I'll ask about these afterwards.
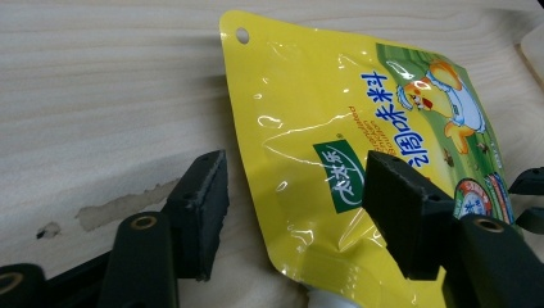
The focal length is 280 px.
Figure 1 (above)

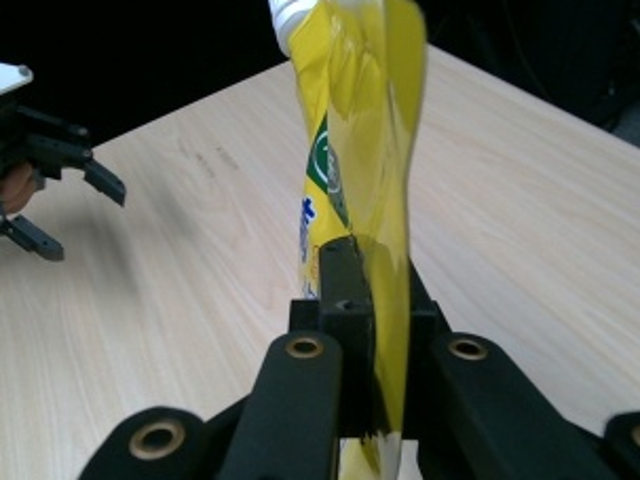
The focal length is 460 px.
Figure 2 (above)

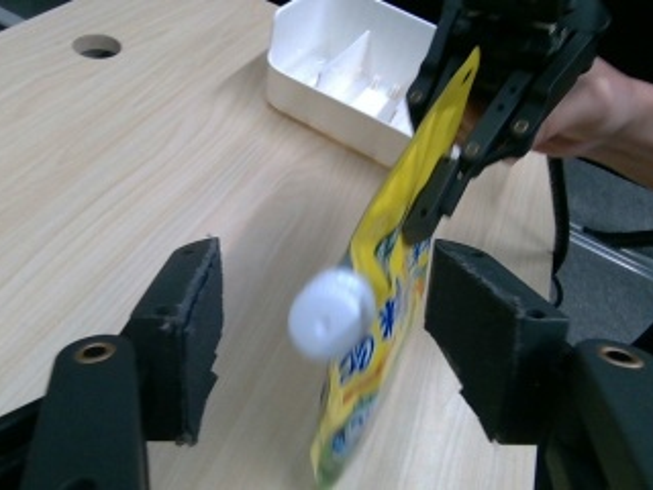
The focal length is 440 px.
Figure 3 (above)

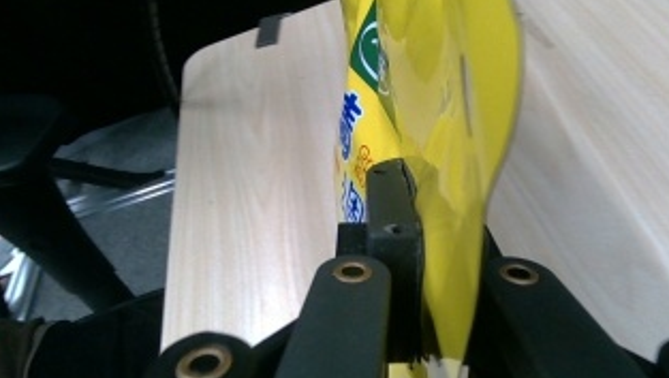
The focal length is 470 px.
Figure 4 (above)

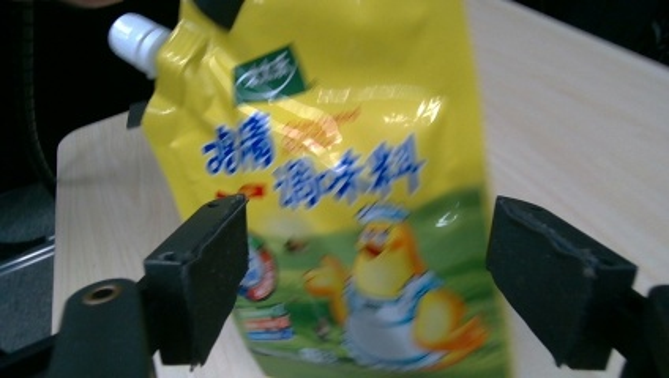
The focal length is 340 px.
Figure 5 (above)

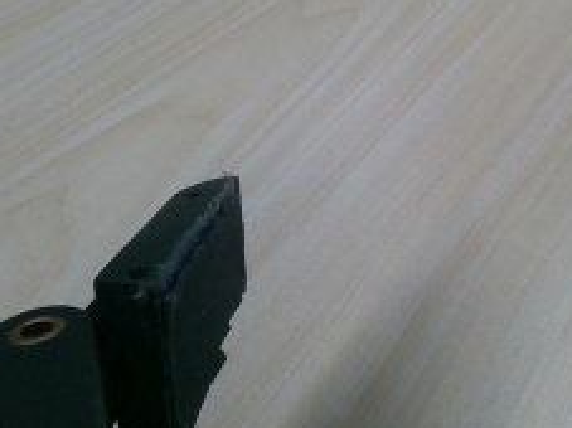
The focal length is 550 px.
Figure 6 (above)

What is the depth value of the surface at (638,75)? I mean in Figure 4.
27.4 cm
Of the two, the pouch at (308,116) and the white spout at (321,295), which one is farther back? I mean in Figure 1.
The pouch
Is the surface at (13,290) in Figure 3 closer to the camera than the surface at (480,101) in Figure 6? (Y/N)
N
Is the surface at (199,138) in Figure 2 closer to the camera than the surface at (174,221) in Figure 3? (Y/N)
N
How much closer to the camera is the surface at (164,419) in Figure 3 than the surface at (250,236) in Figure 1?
4.2 cm
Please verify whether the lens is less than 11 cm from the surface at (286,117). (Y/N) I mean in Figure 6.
N
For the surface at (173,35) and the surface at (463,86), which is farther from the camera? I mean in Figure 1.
The surface at (463,86)
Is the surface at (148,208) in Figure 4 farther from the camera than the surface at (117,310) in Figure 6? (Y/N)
Y
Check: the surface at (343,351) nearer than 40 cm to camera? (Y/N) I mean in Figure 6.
Y
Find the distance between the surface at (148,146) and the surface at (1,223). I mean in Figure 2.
24.7 cm
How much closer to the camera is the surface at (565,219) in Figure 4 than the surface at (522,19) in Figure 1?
14.3 cm
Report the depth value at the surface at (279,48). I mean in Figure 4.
41.3 cm
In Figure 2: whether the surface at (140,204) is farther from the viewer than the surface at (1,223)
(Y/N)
Y
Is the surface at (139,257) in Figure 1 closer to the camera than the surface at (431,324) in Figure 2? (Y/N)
Y
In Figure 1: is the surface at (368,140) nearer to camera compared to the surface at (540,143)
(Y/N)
Y
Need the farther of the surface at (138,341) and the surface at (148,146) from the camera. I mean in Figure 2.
The surface at (148,146)
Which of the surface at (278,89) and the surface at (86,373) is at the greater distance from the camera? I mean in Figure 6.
The surface at (278,89)
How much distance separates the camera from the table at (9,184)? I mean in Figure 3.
32.3 cm
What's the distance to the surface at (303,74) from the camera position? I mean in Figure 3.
50.5 cm
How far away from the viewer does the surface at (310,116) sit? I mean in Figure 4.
34.6 cm
